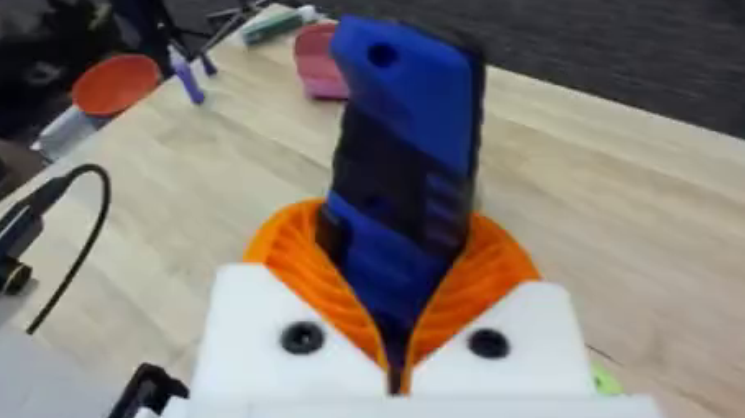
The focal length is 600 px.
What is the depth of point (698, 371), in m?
0.51
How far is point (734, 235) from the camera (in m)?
0.60
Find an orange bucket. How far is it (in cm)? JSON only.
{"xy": [120, 79], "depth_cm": 104.3}
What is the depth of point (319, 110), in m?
0.87
